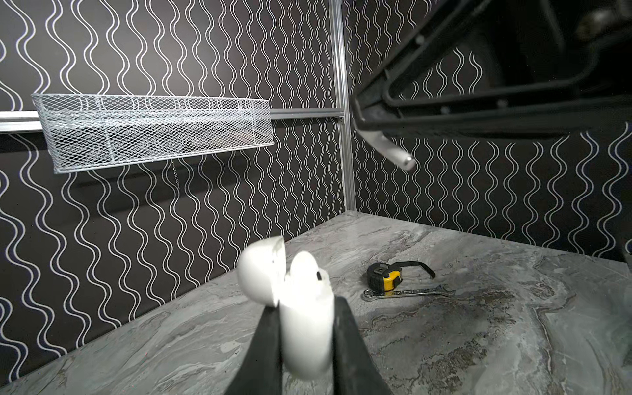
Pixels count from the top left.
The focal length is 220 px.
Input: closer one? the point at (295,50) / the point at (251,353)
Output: the point at (251,353)
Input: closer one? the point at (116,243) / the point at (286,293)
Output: the point at (286,293)
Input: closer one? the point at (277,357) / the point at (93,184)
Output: the point at (277,357)
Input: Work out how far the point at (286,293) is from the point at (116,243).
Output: approx. 57.5cm
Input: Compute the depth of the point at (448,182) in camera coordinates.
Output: approx. 70.6cm
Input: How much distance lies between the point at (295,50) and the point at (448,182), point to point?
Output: approx. 66.6cm
